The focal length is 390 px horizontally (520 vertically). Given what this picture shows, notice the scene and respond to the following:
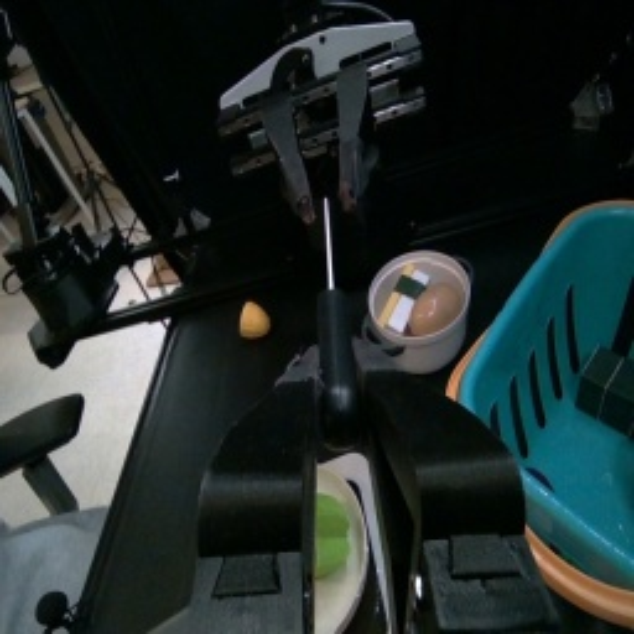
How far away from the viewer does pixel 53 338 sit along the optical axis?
60.0 centimetres

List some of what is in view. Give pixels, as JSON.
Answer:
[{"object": "paring knife", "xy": [328, 261]}, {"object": "white bowl", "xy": [417, 298]}]

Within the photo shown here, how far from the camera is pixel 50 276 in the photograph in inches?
22.46
